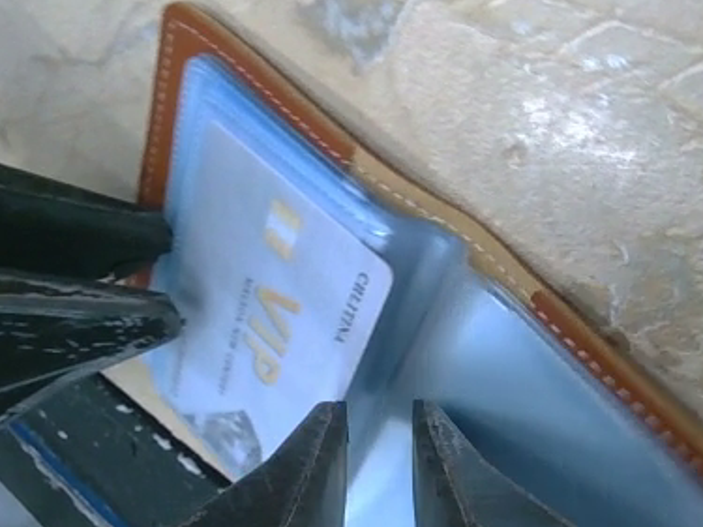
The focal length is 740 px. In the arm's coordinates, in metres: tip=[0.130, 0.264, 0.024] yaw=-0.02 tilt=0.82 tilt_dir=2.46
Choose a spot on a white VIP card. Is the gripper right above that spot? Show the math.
White VIP card: at (282, 295)
Where the gripper would land: (392, 408)
Error right in the image: about -0.025 m
Error up in the image: about 0.020 m
Image right, in the arm's axes = (cos(yaw), sin(yaw)) = (cos(-0.02), sin(-0.02)) = (1.000, -0.020)
Image up, in the arm's axes = (-sin(yaw), cos(yaw)) = (0.020, 1.000)
Move = error right * image right + error up * image up = -0.025 * (1.000, -0.020) + 0.020 * (0.020, 1.000) = (-0.025, 0.021) m
Goal = tip + move = (0.130, 0.264) + (-0.025, 0.021) = (0.105, 0.285) m
Distance to move = sqrt((-0.025)^2 + 0.021^2) = 0.033 m
Lined up (within 0.02 m)? 0.033 >= 0.02, so no
